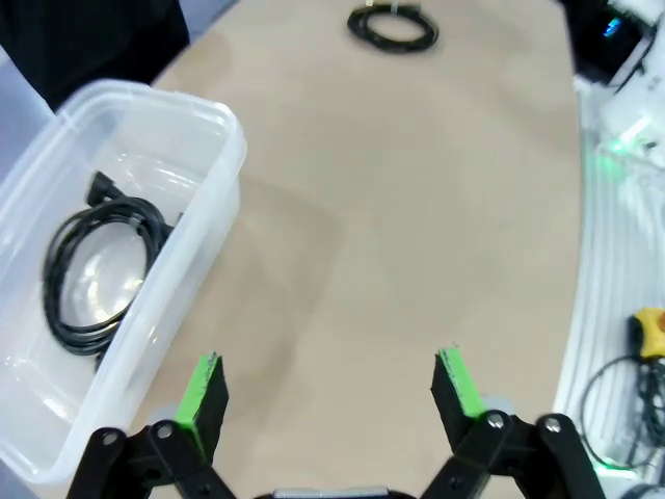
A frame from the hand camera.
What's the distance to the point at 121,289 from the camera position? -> Roughly 330 millimeters.
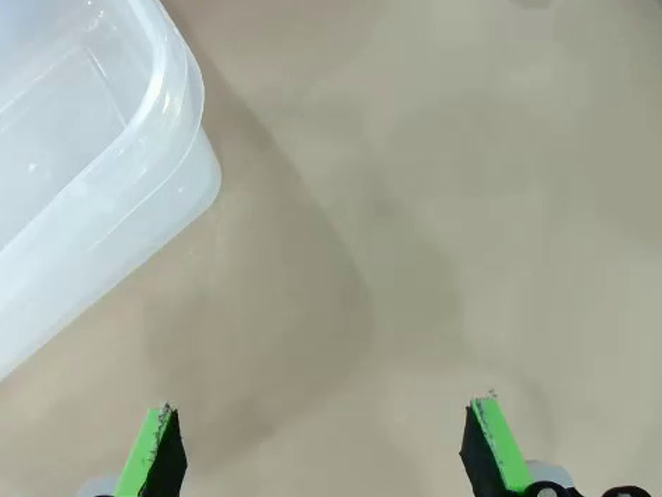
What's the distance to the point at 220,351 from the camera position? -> Roughly 245 millimeters.
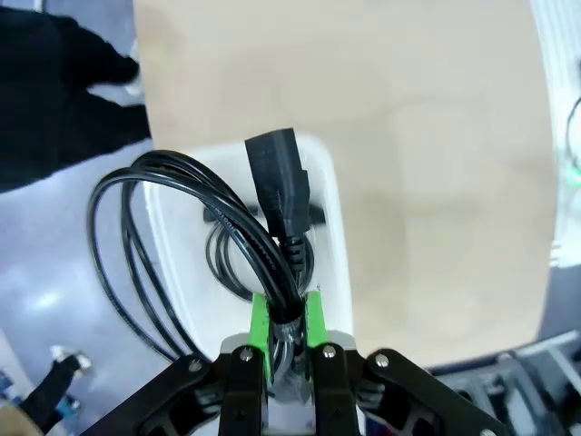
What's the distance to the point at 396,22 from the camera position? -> Roughly 359 millimeters.
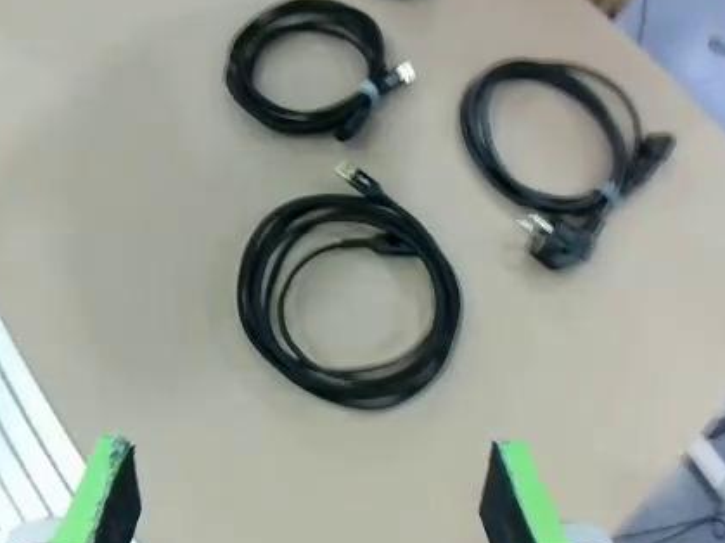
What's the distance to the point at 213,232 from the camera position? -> Roughly 458 millimeters.
